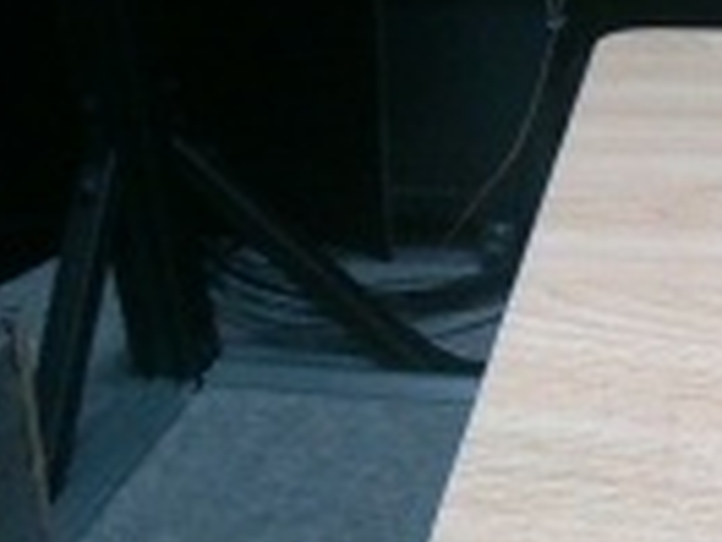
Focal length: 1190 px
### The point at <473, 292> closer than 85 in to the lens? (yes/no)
Yes.

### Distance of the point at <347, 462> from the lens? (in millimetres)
1284 mm.

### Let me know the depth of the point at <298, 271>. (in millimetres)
1331 mm.

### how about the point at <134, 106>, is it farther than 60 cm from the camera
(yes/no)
Yes.

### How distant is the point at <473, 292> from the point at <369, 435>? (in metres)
0.31 m.

